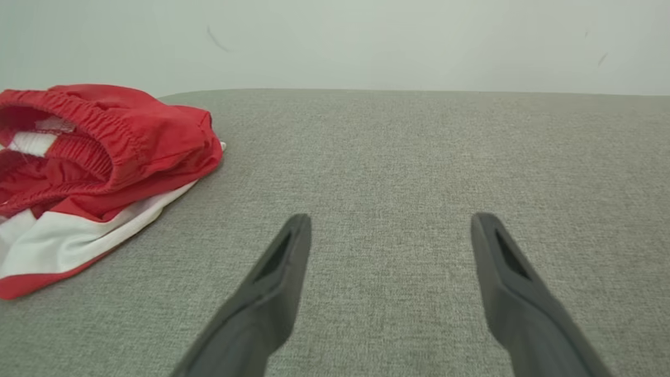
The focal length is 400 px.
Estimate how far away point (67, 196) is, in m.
0.211
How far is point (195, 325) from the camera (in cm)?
18.4
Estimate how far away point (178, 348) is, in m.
0.176
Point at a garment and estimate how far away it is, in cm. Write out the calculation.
Pixel: (109, 150)
Opposite edges: (50, 88), (116, 246)
Span in the image = √((116 − 50)² + (246 − 88)²) = 171 px
True span ≈ 8.6 cm
Depth = focal length × true span / span in the image = 400 × 8.6 / 171 = 20.1 cm
